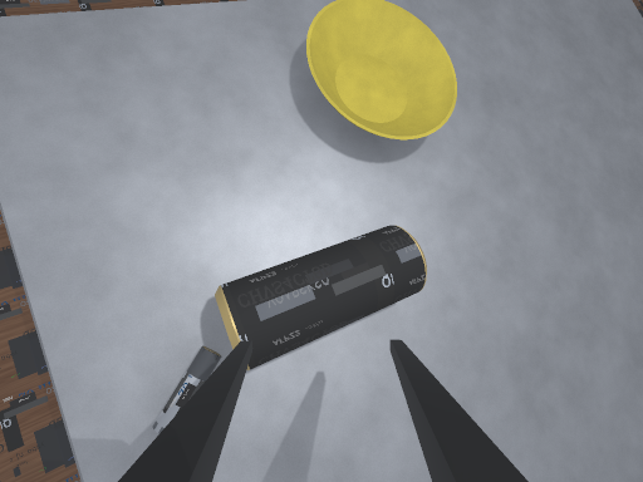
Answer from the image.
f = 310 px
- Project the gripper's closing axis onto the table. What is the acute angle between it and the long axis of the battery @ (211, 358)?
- 62 deg
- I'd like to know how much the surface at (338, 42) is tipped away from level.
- 39 deg
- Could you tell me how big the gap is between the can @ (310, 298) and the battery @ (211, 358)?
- 0.8 cm
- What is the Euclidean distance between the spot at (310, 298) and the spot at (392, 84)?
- 22.5 cm
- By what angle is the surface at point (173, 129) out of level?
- 0 deg
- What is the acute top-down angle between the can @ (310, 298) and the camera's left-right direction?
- 22 deg
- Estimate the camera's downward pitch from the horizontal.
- 69 deg
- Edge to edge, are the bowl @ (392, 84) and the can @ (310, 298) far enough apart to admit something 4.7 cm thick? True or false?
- true
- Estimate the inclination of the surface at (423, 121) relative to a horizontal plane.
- 43 deg
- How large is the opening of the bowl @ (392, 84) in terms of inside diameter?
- 13.2 cm
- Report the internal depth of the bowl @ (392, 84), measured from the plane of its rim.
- 2.8 cm
